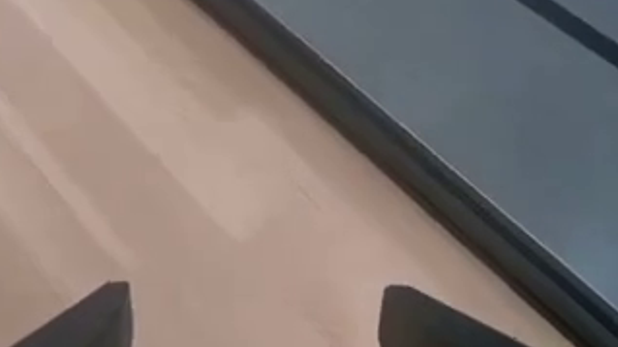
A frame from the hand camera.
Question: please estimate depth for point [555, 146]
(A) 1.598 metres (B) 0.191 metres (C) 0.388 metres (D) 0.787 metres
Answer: A

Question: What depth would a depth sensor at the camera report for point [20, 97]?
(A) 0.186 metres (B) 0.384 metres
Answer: B

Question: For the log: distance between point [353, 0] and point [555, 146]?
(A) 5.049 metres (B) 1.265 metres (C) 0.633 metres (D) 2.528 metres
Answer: C

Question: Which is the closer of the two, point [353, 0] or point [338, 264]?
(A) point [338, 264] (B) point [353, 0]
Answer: A

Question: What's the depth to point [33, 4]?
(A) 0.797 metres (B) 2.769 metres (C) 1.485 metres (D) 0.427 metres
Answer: D

